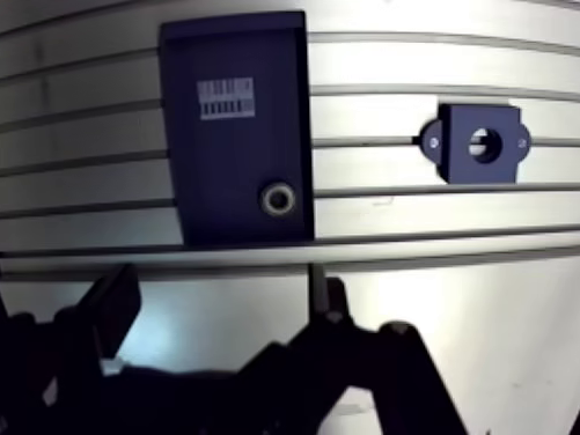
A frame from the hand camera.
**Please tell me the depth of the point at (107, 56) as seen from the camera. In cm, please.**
The photo places the point at (107, 56) at a depth of 38.4 cm.

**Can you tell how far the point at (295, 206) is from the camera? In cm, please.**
From the lens, the point at (295, 206) is about 42.1 cm away.

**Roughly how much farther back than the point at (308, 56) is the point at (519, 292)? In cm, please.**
The distance from the camera to the point at (519, 292) exceeds that to the point at (308, 56) by 9.4 cm.

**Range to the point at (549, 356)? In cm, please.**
The point at (549, 356) appears at a camera distance of 48.8 cm.

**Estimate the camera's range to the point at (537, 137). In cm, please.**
Relative to the camera, the point at (537, 137) sits at a depth of 40.4 cm.

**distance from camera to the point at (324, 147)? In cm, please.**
From the lens, the point at (324, 147) is about 41.4 cm away.

